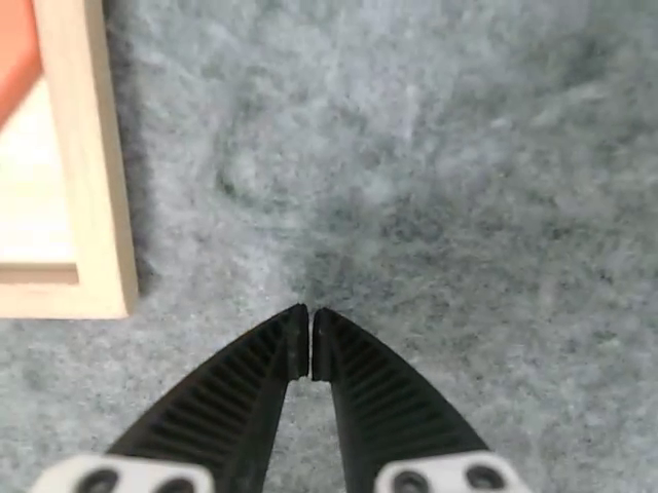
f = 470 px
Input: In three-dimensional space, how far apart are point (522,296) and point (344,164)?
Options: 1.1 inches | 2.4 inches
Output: 2.4 inches
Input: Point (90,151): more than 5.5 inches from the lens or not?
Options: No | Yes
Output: No
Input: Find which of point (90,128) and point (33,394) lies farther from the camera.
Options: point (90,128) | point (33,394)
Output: point (33,394)
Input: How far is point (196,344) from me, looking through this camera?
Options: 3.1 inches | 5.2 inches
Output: 5.2 inches
